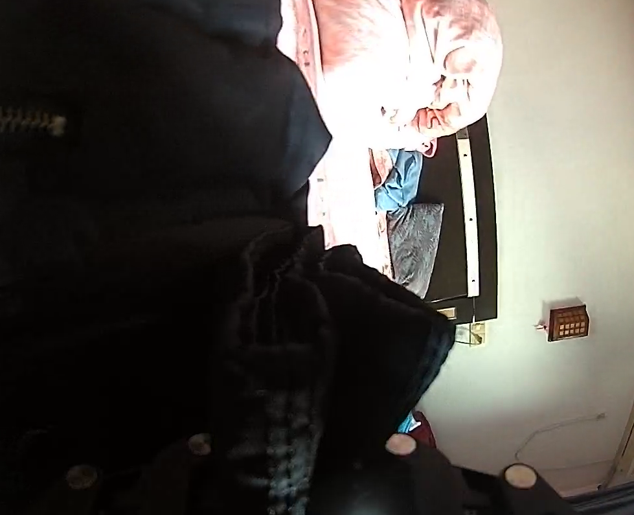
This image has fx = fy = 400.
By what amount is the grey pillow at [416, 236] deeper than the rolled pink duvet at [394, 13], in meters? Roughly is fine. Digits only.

1.1

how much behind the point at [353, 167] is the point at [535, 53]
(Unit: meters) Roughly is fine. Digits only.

0.8

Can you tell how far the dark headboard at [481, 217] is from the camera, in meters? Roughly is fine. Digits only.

1.9

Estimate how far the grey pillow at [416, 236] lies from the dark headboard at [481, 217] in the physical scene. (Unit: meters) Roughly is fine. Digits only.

0.4

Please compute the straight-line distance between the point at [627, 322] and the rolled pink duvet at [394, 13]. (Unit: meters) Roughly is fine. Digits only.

2.3

